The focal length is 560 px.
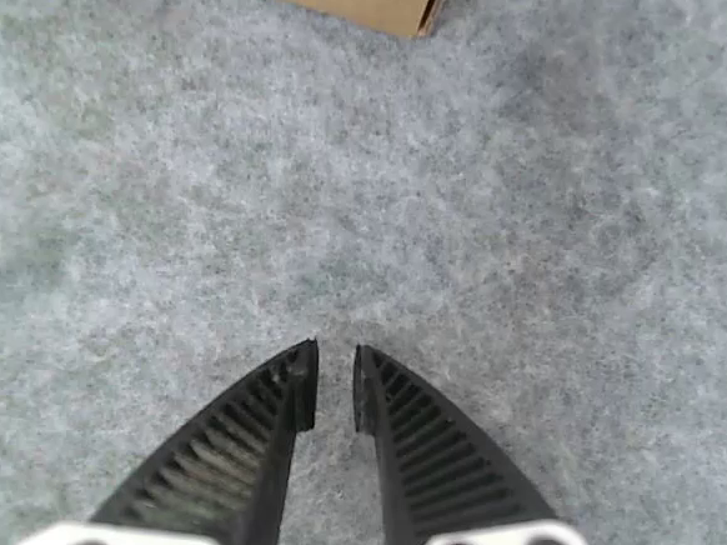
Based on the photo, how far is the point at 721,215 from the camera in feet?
0.488

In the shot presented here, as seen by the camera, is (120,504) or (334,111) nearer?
(120,504)

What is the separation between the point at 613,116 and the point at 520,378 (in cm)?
7.3

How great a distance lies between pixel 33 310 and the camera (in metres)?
0.135

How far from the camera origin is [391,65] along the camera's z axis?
0.479 feet

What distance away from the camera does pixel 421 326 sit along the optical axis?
0.459 ft

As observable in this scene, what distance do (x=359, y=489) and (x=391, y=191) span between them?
0.073m

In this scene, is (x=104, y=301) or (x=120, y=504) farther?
(x=104, y=301)

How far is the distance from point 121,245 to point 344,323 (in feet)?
0.185

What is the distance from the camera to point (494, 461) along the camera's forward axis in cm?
9.3

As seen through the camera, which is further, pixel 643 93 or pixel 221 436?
pixel 643 93

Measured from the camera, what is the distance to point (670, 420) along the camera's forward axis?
143 millimetres

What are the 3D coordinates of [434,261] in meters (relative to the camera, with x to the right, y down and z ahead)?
(0.018, -0.003, 0.142)

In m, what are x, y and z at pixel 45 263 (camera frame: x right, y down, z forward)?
(-0.075, -0.002, 0.136)

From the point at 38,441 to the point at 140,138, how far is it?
0.075m

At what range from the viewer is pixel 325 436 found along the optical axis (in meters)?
0.136

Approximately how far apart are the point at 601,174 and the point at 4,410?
6.17 inches

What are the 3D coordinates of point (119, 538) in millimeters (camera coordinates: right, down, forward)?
(-31, 33, 72)

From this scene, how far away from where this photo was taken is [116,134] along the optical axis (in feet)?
0.458

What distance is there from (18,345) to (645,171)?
0.161 m

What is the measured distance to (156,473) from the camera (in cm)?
8.9
